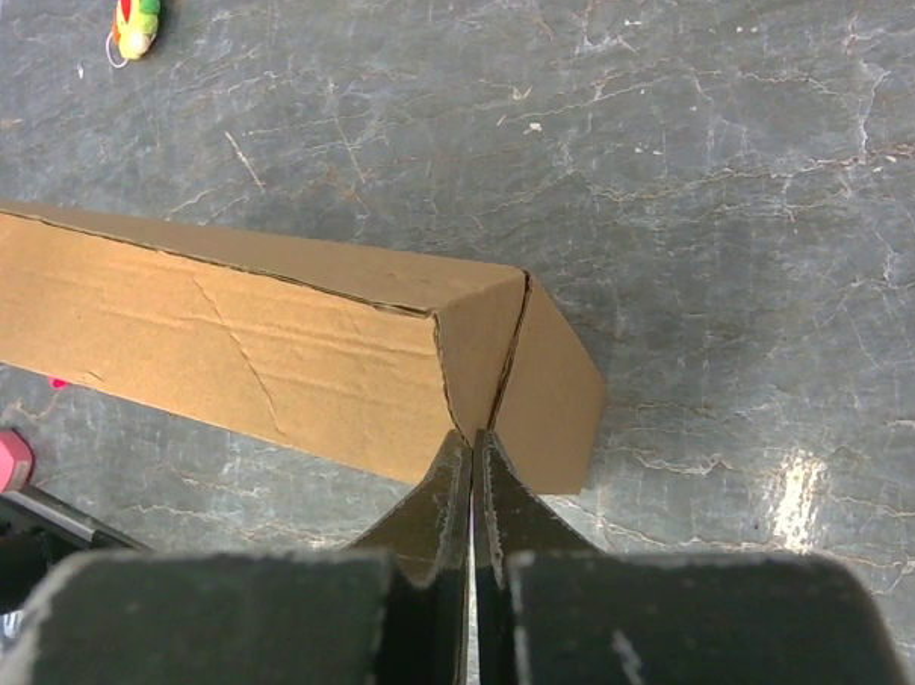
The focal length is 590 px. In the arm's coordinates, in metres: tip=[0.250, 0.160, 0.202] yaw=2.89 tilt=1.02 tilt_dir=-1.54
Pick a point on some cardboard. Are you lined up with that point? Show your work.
Cardboard: at (348, 353)
Spot straight below the gripper: (621, 428)
Error right in the picture ~ -0.038 m
Error up in the picture ~ 0.025 m
Picture right, in the arm's axes = (cos(yaw), sin(yaw)) = (cos(2.89), sin(2.89)) = (-0.969, 0.249)
Picture up, in the arm's axes = (-sin(yaw), cos(yaw)) = (-0.249, -0.969)
Move = error right * picture right + error up * picture up = -0.038 * (-0.969, 0.249) + 0.025 * (-0.249, -0.969) = (0.031, -0.034) m
Goal = tip + move = (0.250, 0.160) + (0.031, -0.034) = (0.281, 0.126) m
Length of the move = sqrt(0.031**2 + (-0.034)**2) = 0.046 m
Lined up (within 0.02 m)? 0.046 >= 0.02, so no
